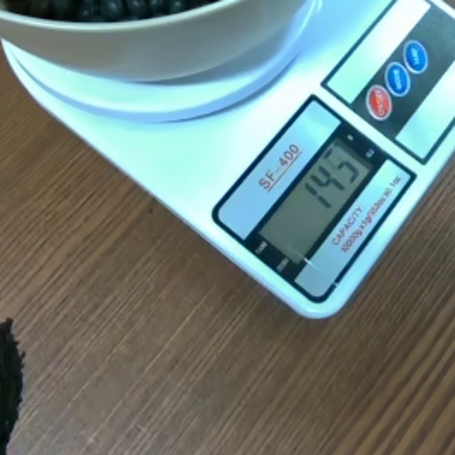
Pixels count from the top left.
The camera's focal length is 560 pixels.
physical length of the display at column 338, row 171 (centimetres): 5.1
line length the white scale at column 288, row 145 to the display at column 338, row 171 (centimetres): 2.3
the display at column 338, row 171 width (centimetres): 2.0
